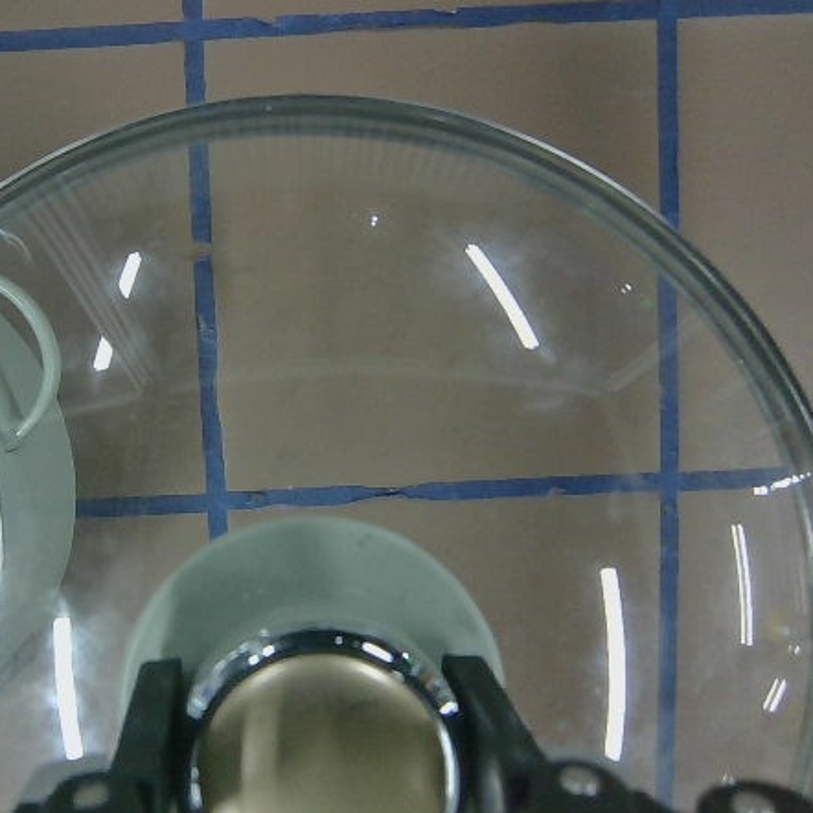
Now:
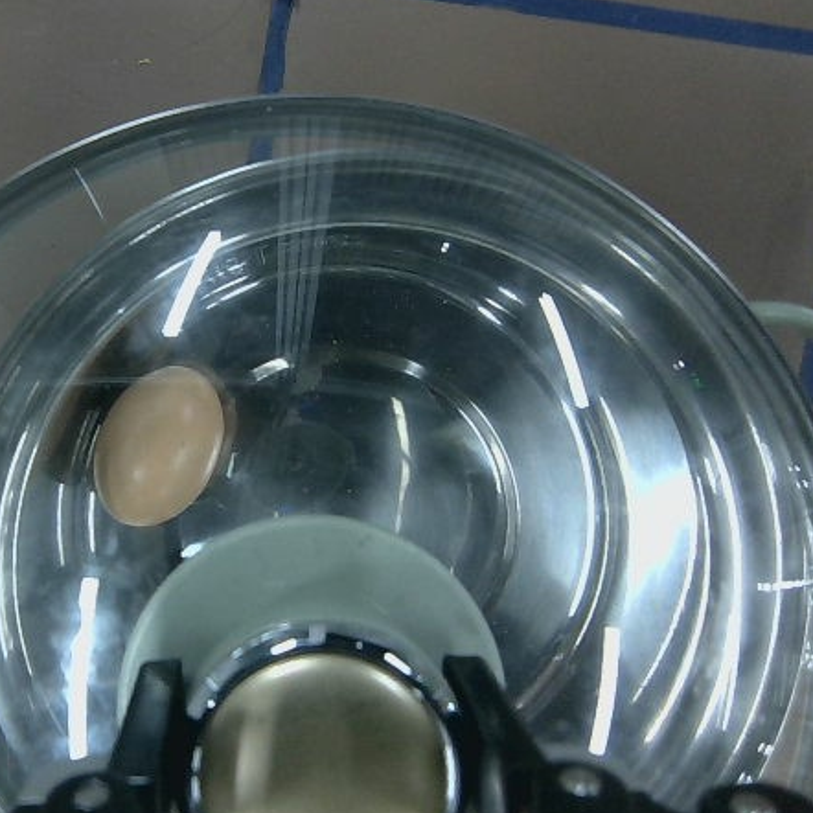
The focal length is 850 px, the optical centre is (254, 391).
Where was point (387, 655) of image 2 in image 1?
moved
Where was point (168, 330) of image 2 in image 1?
out of view
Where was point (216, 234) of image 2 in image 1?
out of view
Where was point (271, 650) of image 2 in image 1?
moved
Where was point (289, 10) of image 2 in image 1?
out of view
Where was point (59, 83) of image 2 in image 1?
out of view
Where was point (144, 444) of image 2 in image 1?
out of view
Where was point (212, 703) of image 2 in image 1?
moved
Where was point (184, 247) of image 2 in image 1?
out of view
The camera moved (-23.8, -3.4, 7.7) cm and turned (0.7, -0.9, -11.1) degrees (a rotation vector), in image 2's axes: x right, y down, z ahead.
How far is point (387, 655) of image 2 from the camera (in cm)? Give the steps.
Same point in image 1: it moved, so can't triangulate
Estimated depth ≈ 14.4 cm
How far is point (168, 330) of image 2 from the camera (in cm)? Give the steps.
Same point in image 1: out of view, so can't triangulate
Estimated depth ≈ 24.8 cm
